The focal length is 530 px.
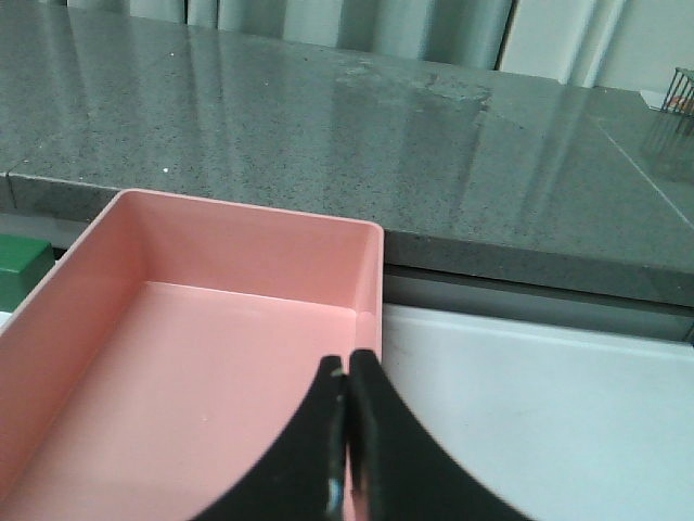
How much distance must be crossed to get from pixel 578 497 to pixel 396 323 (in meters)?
0.210

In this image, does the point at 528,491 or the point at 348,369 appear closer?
the point at 348,369

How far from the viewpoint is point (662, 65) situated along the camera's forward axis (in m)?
1.012

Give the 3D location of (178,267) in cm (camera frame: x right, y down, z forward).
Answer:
(-16.0, 1.9, 51.9)

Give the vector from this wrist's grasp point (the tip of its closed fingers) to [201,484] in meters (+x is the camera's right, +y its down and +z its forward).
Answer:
(-0.099, 0.128, 0.247)

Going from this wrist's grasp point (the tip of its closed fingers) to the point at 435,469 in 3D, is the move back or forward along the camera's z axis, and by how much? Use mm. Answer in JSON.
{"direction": "back", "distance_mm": 45}

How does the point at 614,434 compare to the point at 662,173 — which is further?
the point at 662,173

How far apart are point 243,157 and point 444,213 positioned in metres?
0.224

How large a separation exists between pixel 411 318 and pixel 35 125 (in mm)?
448

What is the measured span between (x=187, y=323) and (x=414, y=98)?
523 millimetres

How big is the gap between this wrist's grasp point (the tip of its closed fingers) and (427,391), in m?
0.367

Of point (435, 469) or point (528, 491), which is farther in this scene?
point (528, 491)

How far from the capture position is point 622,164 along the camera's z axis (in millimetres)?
710

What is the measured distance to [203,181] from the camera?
1.727 feet

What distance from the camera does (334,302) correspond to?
0.532 meters

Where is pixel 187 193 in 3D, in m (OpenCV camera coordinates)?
(-0.147, -0.051, 0.503)

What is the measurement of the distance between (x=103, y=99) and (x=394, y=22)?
23.13 inches

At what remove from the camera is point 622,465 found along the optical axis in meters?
0.429

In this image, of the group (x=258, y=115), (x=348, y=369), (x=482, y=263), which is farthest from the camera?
(x=258, y=115)

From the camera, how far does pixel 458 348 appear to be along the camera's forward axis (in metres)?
0.514

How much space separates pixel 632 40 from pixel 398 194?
72.1 centimetres

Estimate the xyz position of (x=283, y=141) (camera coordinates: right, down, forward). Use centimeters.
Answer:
(-7.1, -12.5, 63.1)

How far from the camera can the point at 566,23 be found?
0.974 meters

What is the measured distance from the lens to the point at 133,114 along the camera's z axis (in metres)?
0.635

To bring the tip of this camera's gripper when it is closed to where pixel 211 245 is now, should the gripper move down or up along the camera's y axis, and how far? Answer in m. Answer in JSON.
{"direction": "up", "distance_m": 0.034}

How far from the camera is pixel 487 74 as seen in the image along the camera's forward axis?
1004 millimetres

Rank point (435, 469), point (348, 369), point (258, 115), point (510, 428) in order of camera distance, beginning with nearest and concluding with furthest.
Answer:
point (435, 469), point (348, 369), point (510, 428), point (258, 115)
